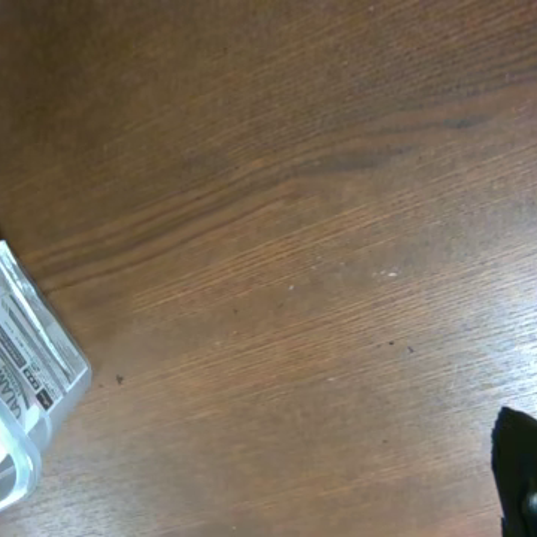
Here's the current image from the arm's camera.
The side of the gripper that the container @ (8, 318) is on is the left.
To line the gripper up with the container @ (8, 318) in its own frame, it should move 0.113 m to the left and 0.058 m down.
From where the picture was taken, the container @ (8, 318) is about 0.252 m away.
